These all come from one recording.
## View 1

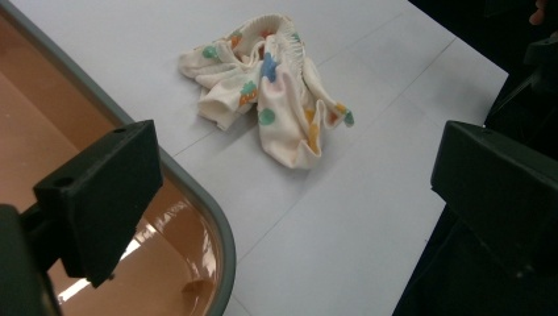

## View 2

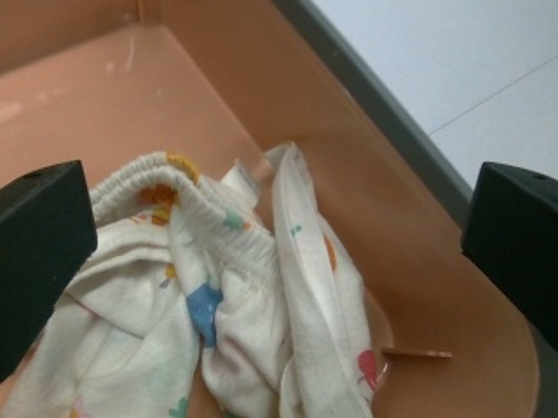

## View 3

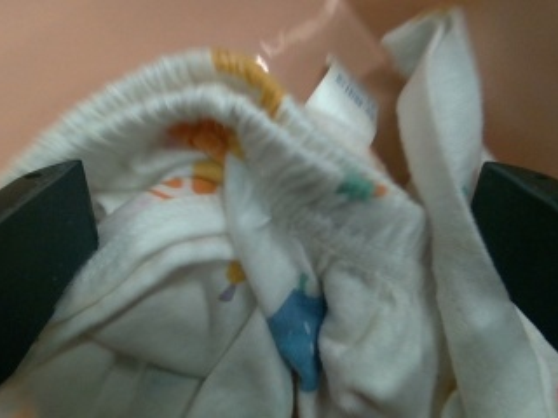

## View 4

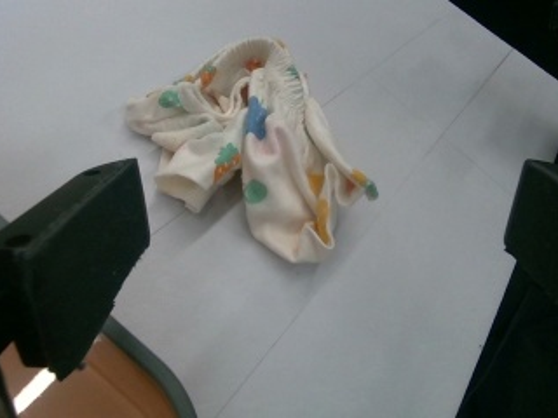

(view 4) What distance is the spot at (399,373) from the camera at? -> 219 mm.
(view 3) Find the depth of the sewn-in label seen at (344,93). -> 98 mm.
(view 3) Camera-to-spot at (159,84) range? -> 73 mm.
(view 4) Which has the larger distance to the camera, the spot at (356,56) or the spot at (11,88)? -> The spot at (356,56).
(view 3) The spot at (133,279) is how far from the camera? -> 75 mm.
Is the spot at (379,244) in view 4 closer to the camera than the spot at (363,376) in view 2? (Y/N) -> N.
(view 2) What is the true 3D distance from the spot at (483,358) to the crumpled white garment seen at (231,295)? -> 97 mm.
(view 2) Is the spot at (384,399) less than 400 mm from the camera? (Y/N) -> Y.
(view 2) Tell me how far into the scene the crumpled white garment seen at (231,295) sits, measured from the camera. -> 154 mm.
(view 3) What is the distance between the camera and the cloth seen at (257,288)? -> 91 mm.
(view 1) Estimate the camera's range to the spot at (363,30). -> 411 mm.
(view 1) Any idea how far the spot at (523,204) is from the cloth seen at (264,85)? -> 201 mm.
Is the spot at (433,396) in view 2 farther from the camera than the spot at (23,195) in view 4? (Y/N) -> N.
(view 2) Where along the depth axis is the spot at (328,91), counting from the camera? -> 150 mm.
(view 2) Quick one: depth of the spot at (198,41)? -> 207 mm.
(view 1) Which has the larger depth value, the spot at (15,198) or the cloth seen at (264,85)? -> The cloth seen at (264,85).
